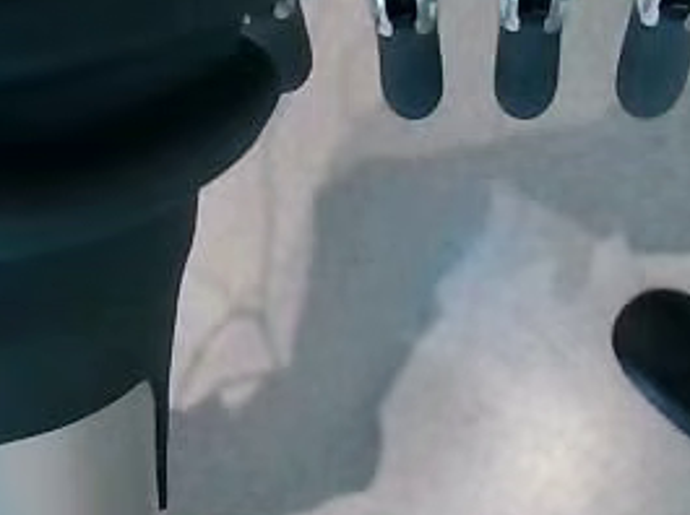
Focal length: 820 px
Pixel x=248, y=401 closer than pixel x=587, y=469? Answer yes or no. No
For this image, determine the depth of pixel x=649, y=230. Approx. 49.4 centimetres
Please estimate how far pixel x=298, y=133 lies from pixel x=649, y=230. Approx. 24.3 centimetres
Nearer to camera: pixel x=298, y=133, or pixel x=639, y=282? Pixel x=639, y=282
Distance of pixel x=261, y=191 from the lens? Approx. 58.5 centimetres
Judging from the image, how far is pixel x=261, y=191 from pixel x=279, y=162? Approx. 2.4 centimetres
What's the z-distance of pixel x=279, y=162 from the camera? Approx. 57.9 centimetres
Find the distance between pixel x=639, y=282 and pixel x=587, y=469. Approx. 12.3 centimetres
